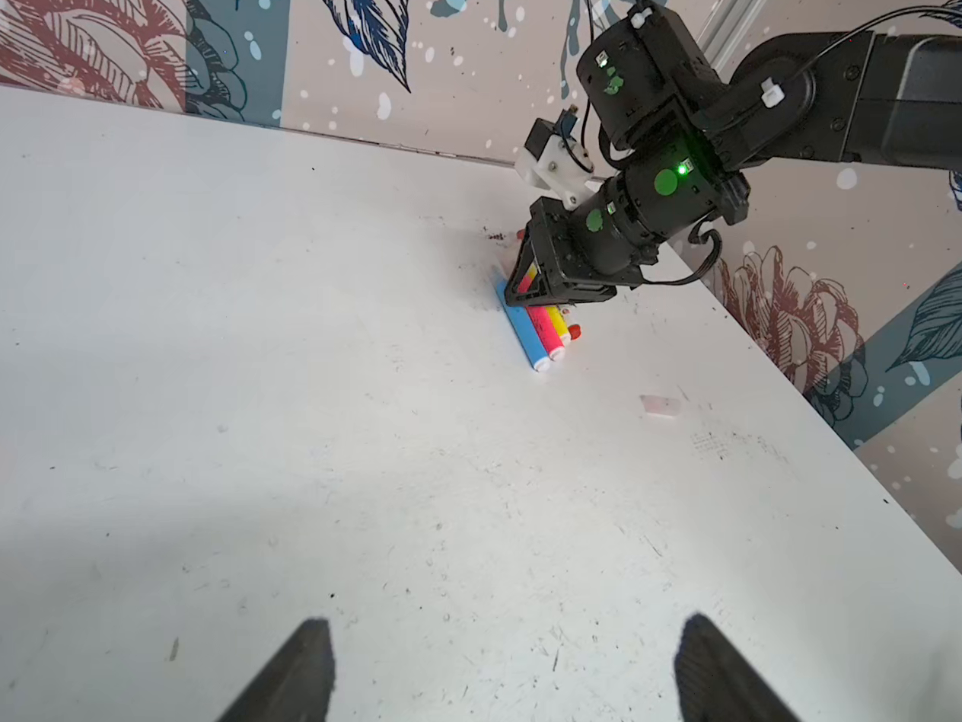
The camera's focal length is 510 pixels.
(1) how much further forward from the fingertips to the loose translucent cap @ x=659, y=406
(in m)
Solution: 0.350 m
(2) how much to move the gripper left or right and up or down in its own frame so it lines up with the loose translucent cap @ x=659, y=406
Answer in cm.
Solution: Right: 15.5 cm, down: 18.0 cm
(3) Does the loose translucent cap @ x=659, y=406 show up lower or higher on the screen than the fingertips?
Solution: Higher
